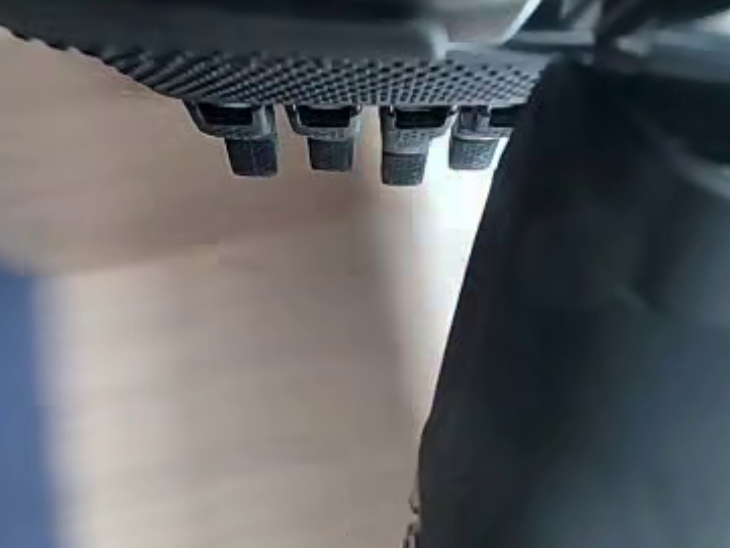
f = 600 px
> From where the camera sits, does point <96, 271> lie nearer than point <500, 528>? Write 1 for yes and 0 for no.
0
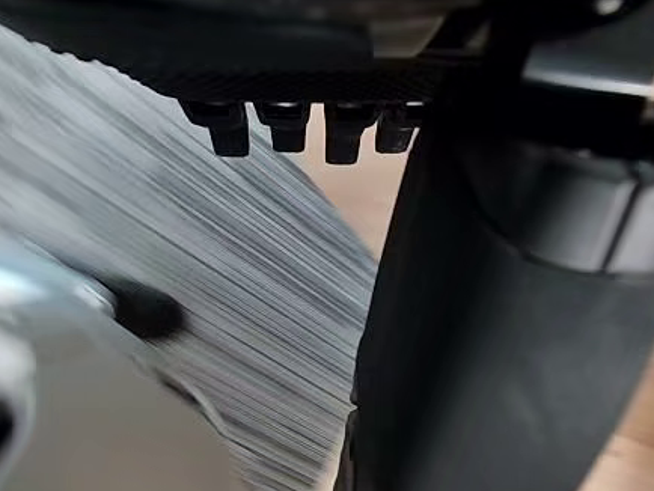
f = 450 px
> From where the camera sits, does point <458, 315> lie nearer than point <326, 323>? Write 1 for yes and 0 for no.
1
